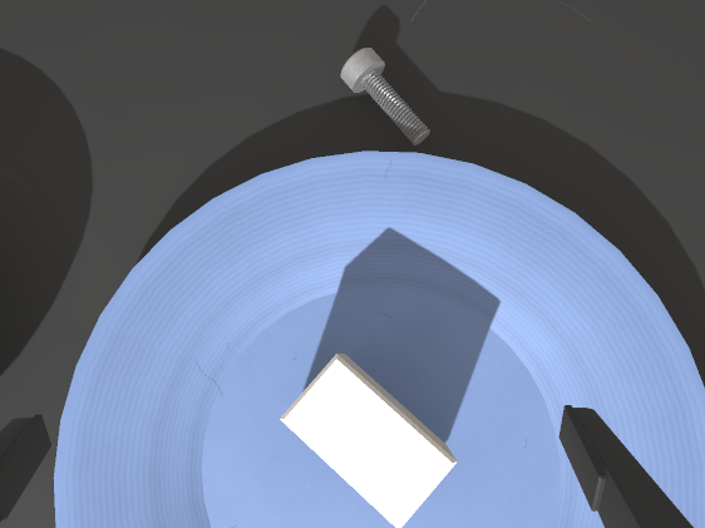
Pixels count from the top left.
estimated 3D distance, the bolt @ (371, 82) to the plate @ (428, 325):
89mm
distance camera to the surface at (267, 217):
209mm
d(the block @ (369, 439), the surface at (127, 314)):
94mm
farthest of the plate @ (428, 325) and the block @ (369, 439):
The plate
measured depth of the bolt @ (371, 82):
217mm
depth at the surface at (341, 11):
234mm
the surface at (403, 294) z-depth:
212mm
